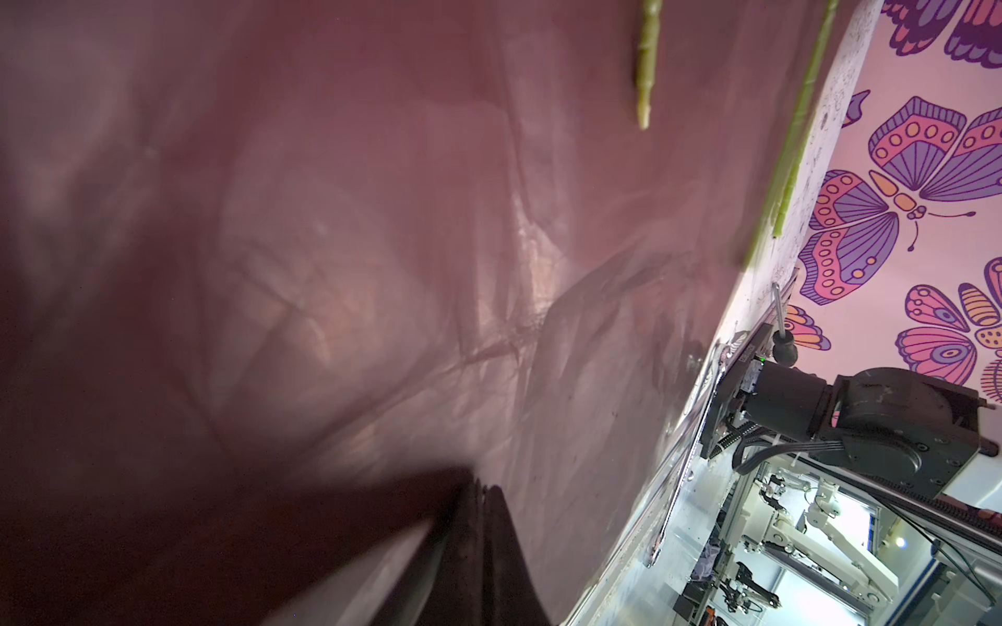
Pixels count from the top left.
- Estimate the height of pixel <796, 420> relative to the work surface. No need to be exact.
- approx. 0.05 m
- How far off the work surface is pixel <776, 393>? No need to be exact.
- approx. 0.03 m
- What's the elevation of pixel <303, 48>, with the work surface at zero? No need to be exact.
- approx. 0.00 m
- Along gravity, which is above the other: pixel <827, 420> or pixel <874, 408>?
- pixel <874, 408>
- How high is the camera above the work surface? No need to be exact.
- approx. 0.05 m
